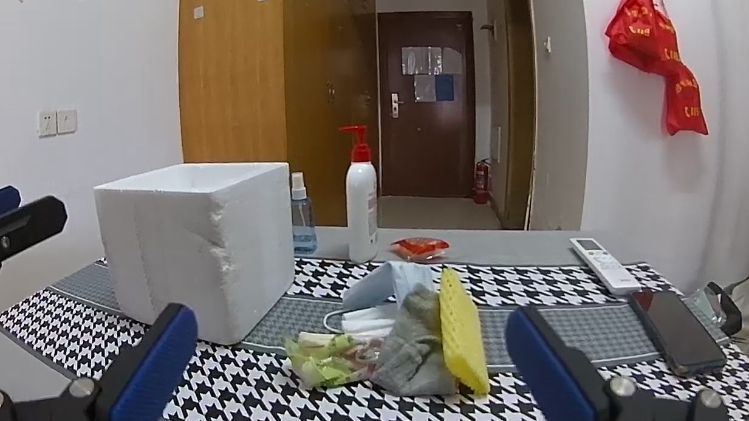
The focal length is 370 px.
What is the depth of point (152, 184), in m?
0.429
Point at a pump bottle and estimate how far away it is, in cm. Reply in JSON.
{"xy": [361, 206], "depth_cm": 52.9}
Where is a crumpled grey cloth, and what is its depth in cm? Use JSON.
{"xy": [414, 352], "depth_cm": 28.6}
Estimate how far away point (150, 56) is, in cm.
144.2
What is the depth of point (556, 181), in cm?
163.7
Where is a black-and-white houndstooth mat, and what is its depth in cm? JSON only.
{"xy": [350, 418], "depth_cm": 25.0}
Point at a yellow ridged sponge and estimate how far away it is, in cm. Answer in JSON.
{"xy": [463, 342], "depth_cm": 26.1}
